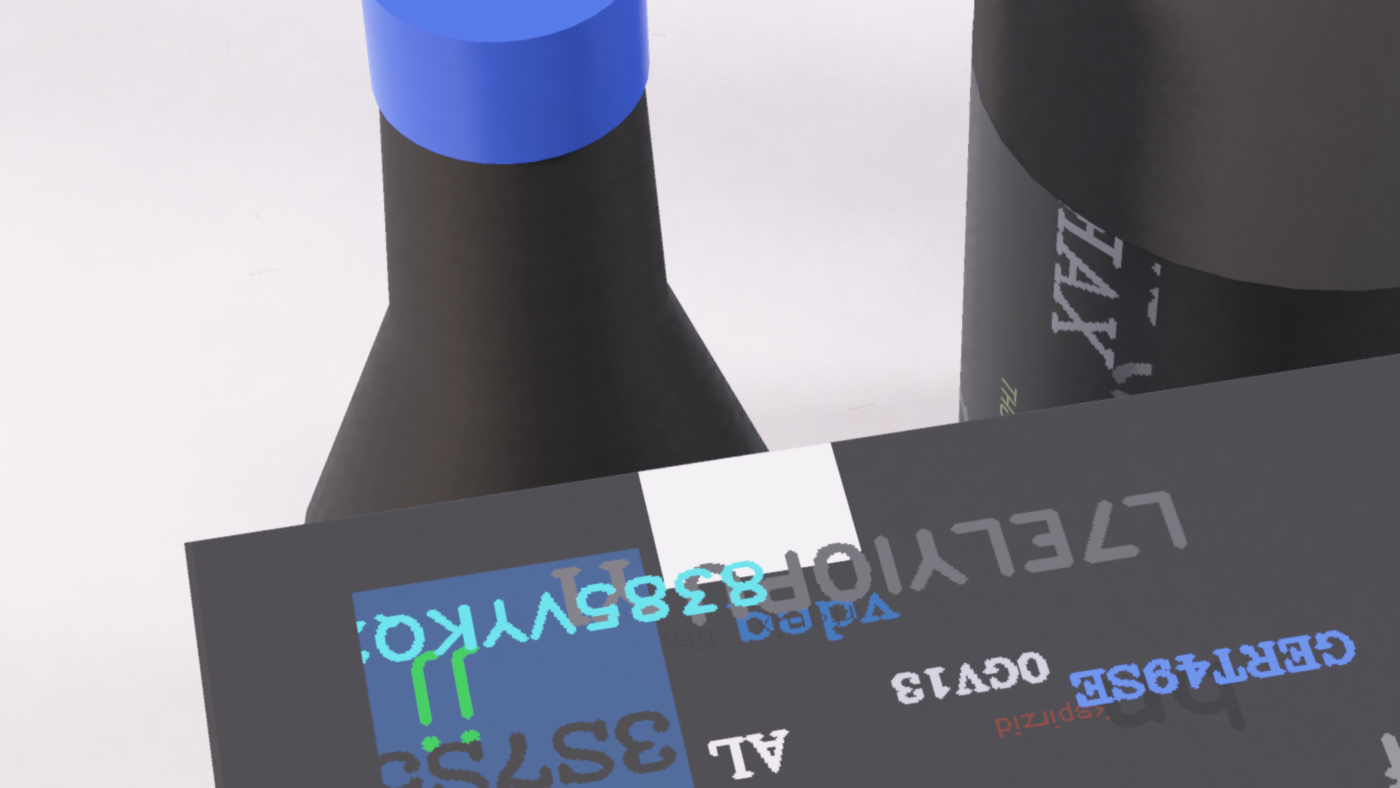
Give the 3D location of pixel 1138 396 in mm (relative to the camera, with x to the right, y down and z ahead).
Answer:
(43, 0, 381)

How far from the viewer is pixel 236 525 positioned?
25.96 inches

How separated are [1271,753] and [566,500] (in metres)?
0.072

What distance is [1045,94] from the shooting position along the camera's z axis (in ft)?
1.565

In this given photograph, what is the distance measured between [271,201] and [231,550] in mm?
348

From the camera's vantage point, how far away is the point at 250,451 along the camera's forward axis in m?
0.671

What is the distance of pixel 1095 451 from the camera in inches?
14.81

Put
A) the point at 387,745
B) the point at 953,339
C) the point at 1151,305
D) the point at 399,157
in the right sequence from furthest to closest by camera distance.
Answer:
the point at 953,339, the point at 1151,305, the point at 399,157, the point at 387,745

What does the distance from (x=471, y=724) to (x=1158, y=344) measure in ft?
0.524

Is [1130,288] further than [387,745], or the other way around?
[1130,288]

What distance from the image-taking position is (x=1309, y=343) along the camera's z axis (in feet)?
1.579

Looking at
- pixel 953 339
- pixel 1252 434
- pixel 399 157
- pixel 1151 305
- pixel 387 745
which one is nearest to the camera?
pixel 387 745

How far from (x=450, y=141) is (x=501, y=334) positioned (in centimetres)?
2.8

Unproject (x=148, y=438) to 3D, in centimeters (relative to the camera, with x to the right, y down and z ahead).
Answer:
(-9.5, 0.8, 67.4)

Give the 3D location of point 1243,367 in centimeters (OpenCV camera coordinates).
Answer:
(6.8, -0.3, 48.6)

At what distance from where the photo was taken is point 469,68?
398 mm

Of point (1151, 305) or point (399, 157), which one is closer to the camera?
point (399, 157)

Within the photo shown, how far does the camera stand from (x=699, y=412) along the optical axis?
17.65 inches

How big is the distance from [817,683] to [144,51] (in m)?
0.412

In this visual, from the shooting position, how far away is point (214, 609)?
36.5 centimetres

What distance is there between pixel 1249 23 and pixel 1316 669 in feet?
0.368

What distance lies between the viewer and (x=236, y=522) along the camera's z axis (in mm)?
660

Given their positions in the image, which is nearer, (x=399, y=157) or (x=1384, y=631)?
(x=1384, y=631)
